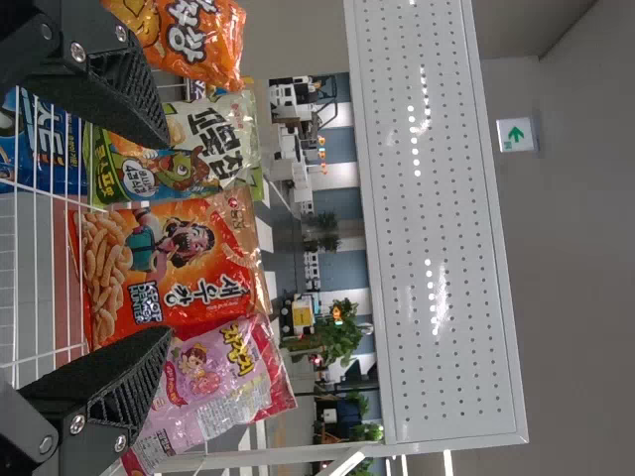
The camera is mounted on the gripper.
distance from the red-orange bag seen at (x=193, y=263) to the spot at pixel (x=384, y=219) (cm)	25.2
nearer item, the spot at pixel (x=430, y=243) vs the red-orange bag seen at (x=193, y=263)	red-orange bag seen at (x=193, y=263)
depth reading for the spot at pixel (x=385, y=243) (cm)	53.0
